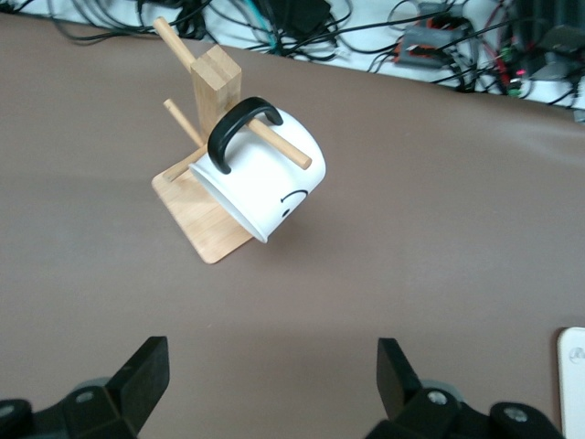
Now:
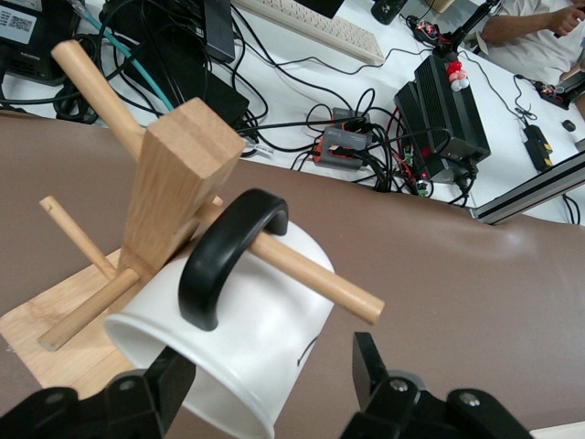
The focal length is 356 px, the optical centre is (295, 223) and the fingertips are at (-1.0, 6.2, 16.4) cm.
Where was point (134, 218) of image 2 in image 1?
[200, 111]
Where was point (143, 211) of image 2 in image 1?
[202, 108]
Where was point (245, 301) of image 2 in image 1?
[251, 160]
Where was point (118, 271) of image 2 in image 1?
[203, 143]
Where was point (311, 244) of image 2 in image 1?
[299, 131]
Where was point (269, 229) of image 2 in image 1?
[271, 121]
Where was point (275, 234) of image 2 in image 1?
[274, 124]
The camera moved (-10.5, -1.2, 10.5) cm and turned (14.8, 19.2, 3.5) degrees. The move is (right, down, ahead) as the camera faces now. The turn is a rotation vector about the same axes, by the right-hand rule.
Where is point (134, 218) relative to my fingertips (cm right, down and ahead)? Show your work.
In image 1: (200, 111)
Lens distortion: small
Corrected for the turn = (200, 111) rotated by (-14.8, -19.2, -3.5) degrees = (57, 208)
Shift in x = 57 − 134 = -77 px
Pixels from centre = 57 − 295 = -238 px
Depth = (focal length × move right − pixels from centre × move ahead) / shift = (356 × (-10.5) − (-238) × 10.5) / (-77) = (-3738 − (-2499)) / (-77) = -1239 / (-77) = 16.1 cm
Right of the camera = (x − centre x) × depth / focal length = (134 − 295) × 16.1 / 356 = -7.3 cm
Down from the camera = (y − centre y) × depth / focal length = (218 − 223) × 16.1 / 356 = -0.2 cm
From the fingertips = (right, down, depth) − fingertips = (-7.3, -0.2, 16.1) − (-1.0, 6.2, 16.4) = (-6.3, -6.4, -0.3) cm
Between the fingers? no
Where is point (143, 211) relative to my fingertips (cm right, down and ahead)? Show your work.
In image 1: (202, 108)
Lens distortion: small
Corrected for the turn = (202, 108) rotated by (-14.8, -19.2, -3.5) degrees = (60, 205)
Shift in x = 60 − 143 = -83 px
Pixels from centre = 60 − 295 = -235 px
Depth = (focal length × move right − pixels from centre × move ahead) / shift = (356 × (-10.5) − (-235) × 10.5) / (-83) = (-3738 − (-2467.5)) / (-83) = -1270.5 / (-83) = 15.3 cm
Right of the camera = (x − centre x) × depth / focal length = (143 − 295) × 15.3 / 356 = -6.5 cm
Down from the camera = (y − centre y) × depth / focal length = (211 − 223) × 15.3 / 356 = -0.5 cm
From the fingertips = (right, down, depth) − fingertips = (-6.5, -0.5, 15.3) − (-1.0, 6.2, 16.4) = (-5.5, -6.7, -1.1) cm
Between the fingers? no
